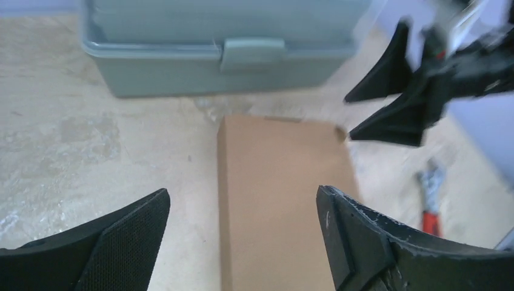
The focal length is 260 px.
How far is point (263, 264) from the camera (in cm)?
29.9
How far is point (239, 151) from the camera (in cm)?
35.4
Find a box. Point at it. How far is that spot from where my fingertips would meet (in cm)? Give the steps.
Where the fingertips would meet: at (246, 190), depth ≈ 14.8 cm
Box: at (174, 46), depth ≈ 33.8 cm
Forward = object depth − fingertip depth = 33.8 − 14.8 = 19.0 cm
Right of the fingertips ≈ -10.5 cm
Down from the fingertips ≈ -15.6 cm
Total distance = √(forward² + right² + down²) = √(19.0² + (-10.5)² + (-15.6)²) = 26.7 cm
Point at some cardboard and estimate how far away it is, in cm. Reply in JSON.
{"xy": [282, 156], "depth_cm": 37.1}
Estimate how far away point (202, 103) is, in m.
0.446
